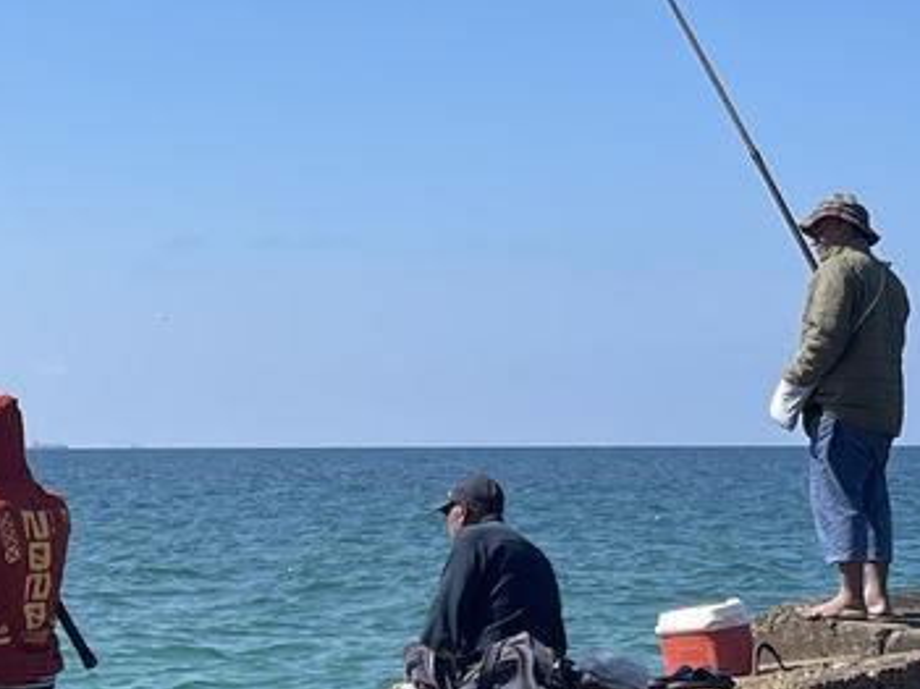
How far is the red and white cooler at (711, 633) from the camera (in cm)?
632.0
